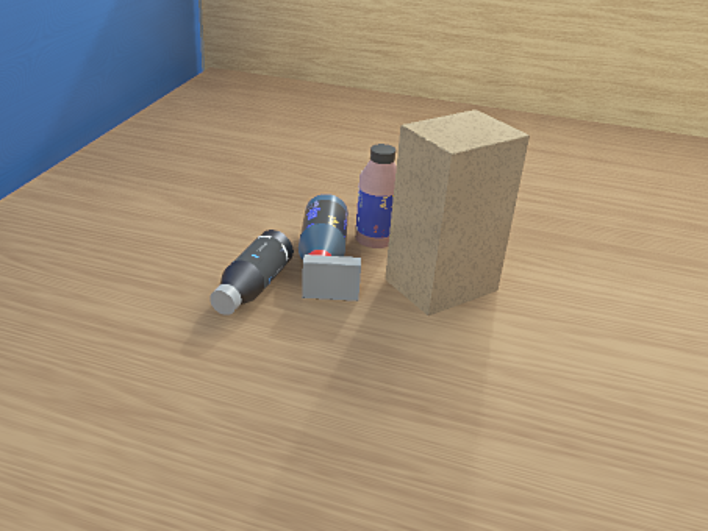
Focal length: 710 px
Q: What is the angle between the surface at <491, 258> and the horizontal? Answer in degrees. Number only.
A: 90
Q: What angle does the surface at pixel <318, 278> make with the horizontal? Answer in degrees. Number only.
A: 90
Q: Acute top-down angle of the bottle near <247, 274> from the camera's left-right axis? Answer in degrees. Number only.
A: 69
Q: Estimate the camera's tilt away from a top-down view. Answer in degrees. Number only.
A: 57
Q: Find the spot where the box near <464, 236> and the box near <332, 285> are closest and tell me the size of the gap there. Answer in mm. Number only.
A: 42
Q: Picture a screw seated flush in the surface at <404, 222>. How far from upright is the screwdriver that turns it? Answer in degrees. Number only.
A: 90
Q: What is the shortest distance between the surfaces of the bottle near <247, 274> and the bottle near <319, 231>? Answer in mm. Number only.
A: 6
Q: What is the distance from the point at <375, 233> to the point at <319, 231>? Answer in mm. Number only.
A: 94
